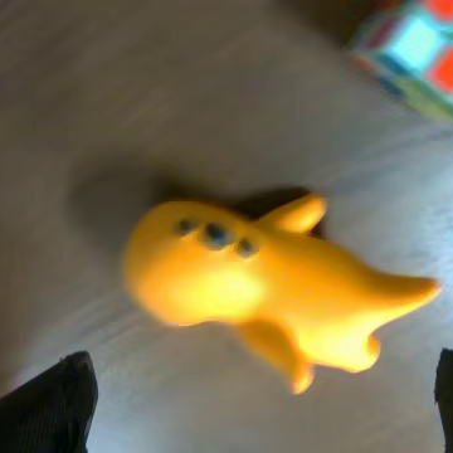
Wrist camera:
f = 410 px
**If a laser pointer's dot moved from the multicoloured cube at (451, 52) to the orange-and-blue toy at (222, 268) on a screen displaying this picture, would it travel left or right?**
left

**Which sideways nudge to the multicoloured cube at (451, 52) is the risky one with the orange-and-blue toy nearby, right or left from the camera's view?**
left

